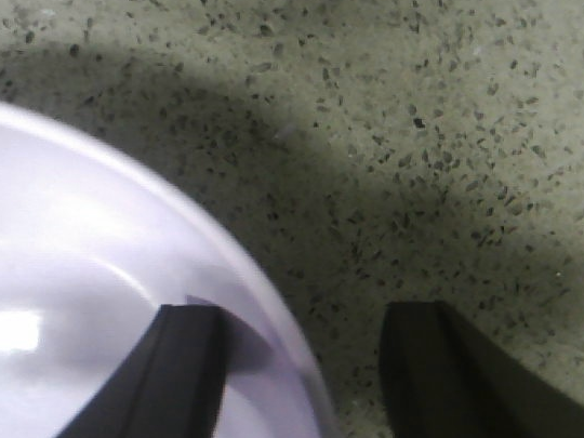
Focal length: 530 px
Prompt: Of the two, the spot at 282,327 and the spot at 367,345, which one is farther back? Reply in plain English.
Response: The spot at 367,345 is the farther one.

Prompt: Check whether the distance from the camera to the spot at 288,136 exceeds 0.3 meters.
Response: No

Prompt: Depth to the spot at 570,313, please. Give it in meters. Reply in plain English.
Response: 0.151 meters, roughly.

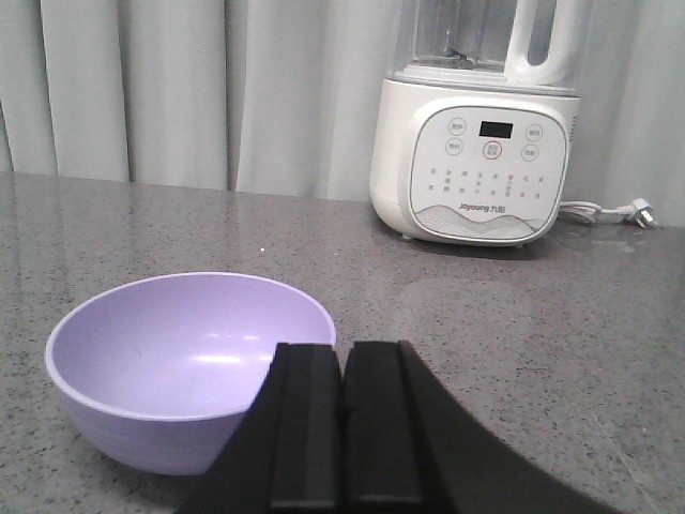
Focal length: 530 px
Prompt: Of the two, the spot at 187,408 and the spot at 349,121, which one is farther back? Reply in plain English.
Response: The spot at 349,121 is the farther one.

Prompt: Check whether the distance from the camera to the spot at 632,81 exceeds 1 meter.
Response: No

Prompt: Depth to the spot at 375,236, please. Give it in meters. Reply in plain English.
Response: 0.588 meters, roughly.

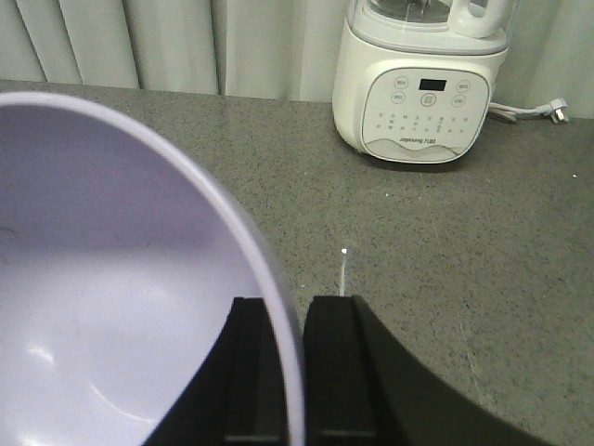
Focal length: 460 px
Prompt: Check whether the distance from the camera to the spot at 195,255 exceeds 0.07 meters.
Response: Yes

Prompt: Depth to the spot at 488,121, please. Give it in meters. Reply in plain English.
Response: 0.745 meters, roughly.

